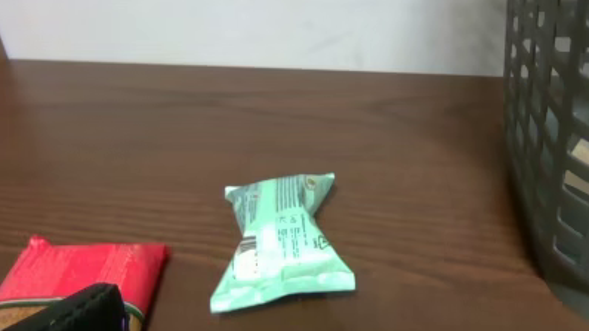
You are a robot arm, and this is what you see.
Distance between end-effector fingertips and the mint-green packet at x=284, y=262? That's about 21.0 cm.
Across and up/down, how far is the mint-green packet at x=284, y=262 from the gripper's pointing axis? Go 4.1 cm to the left and 12.5 cm down.
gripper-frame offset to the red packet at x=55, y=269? Measured from the fingertips in the gripper frame, the red packet at x=55, y=269 lies 18.5 cm to the left, 13.1 cm down and 16.2 cm forward.
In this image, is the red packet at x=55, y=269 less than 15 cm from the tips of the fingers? No.
